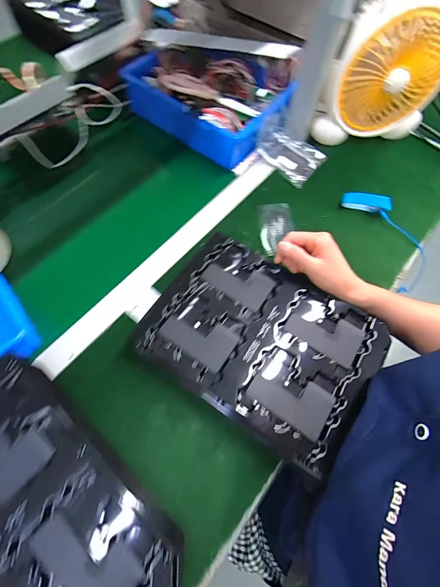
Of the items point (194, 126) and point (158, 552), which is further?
point (194, 126)

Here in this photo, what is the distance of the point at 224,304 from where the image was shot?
0.43 meters

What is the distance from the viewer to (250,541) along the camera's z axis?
0.47 metres

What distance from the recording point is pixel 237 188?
0.57m

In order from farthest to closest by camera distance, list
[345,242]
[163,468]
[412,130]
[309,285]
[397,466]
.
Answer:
1. [412,130]
2. [345,242]
3. [309,285]
4. [163,468]
5. [397,466]

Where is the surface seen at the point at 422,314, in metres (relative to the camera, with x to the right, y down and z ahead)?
(0.281, 0.028, 0.432)

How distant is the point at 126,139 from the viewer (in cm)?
63.0

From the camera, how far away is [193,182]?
0.57 meters

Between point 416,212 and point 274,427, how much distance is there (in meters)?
0.49

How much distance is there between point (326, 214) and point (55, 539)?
560 mm

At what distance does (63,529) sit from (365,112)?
0.79 m

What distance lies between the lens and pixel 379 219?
21.46 inches

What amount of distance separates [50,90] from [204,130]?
0.946 ft

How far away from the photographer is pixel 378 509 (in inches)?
9.41

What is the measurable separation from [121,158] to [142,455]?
0.57 m

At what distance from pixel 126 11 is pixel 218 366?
76.7 centimetres

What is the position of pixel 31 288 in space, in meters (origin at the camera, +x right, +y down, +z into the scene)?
(-0.326, -0.010, 0.519)

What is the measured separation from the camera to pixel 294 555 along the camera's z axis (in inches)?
15.71

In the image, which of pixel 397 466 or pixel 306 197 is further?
pixel 306 197

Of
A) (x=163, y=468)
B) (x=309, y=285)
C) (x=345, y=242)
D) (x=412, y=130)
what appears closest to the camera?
(x=163, y=468)

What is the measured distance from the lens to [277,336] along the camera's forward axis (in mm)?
413

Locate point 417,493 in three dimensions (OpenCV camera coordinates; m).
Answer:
(0.137, 0.139, 0.221)

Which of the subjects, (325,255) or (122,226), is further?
(122,226)
